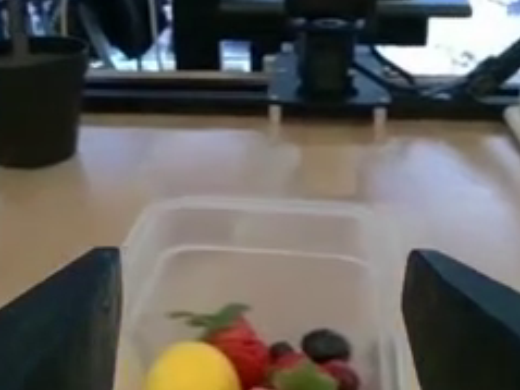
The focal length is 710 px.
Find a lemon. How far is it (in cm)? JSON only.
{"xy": [190, 380], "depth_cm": 29.6}
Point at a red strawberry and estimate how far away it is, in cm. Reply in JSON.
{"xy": [351, 386], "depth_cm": 29.7}
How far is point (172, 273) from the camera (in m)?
0.368
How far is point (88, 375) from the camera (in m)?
0.083
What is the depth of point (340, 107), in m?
0.700
